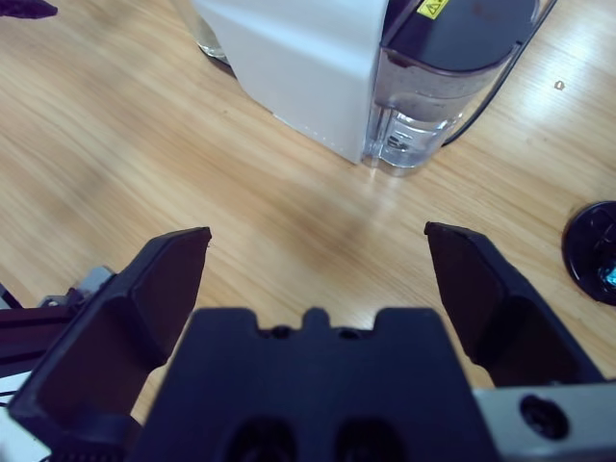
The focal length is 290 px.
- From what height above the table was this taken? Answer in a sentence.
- The camera is 12.6 inches above the table.
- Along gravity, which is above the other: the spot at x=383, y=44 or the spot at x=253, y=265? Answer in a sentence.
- Of the spot at x=383, y=44 and the spot at x=253, y=265, the spot at x=383, y=44 is higher.
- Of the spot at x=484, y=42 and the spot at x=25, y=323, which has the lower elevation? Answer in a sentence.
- Of the spot at x=484, y=42 and the spot at x=25, y=323, the spot at x=25, y=323 is lower.
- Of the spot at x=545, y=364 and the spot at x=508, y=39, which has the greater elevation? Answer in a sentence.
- The one that's higher is the spot at x=545, y=364.
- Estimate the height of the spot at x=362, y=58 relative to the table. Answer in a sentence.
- The spot at x=362, y=58 is 6.0 inches above the table.
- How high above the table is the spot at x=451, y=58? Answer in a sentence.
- Relative to the table, the height of the spot at x=451, y=58 is 6.6 inches.
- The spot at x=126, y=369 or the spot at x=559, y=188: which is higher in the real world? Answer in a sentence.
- The one that's higher is the spot at x=126, y=369.
